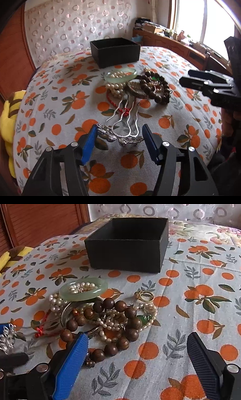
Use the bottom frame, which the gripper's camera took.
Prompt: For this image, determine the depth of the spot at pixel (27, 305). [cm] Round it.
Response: About 25 centimetres.

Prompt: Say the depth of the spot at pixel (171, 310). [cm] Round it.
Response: Somewhere near 20 centimetres.

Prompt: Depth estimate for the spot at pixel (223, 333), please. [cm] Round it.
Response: I'd estimate 16 centimetres.

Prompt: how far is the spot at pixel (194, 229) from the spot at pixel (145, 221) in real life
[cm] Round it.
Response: Straight line: 96 centimetres.

